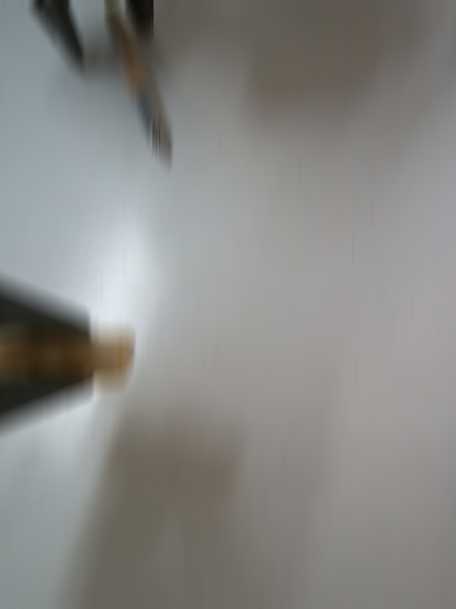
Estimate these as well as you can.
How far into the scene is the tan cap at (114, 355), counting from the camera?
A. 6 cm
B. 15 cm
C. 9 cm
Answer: C
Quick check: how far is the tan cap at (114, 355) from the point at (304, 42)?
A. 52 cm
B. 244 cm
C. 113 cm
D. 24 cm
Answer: D
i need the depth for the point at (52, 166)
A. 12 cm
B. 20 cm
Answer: B
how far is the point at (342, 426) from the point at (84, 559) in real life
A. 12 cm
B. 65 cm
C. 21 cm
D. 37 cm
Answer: A
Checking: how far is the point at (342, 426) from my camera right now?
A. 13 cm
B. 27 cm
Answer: A
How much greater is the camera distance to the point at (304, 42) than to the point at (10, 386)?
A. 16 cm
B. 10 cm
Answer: A
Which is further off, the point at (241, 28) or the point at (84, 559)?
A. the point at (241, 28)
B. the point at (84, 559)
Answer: A
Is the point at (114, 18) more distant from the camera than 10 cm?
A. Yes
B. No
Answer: A
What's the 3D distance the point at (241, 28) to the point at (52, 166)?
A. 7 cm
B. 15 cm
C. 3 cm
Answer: B
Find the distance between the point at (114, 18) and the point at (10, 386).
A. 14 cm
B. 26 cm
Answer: B
